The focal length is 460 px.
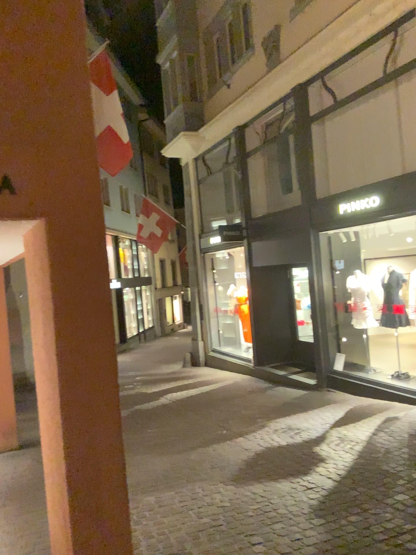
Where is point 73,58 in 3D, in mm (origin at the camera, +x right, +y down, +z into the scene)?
(-662, -1056, 2291)

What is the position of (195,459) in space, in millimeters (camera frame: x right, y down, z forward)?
(-130, 2033, 4988)

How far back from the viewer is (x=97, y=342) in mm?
2283

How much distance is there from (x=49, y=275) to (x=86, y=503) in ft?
3.67

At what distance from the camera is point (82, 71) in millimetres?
2314

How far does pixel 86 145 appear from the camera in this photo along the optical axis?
7.58ft

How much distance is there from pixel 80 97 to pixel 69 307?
1.05 m

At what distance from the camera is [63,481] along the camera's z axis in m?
2.25

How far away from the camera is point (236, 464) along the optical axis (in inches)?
186

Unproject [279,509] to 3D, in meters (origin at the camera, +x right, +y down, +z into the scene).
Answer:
(0.57, 1.87, 3.63)

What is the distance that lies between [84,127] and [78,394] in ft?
4.31

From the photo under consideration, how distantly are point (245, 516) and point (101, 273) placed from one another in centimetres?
241

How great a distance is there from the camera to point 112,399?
2305 mm

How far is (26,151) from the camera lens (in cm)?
217

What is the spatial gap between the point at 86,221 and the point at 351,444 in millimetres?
3979

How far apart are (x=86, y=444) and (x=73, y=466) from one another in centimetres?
11

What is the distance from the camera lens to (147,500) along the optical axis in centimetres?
407

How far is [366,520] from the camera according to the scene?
3.35 m
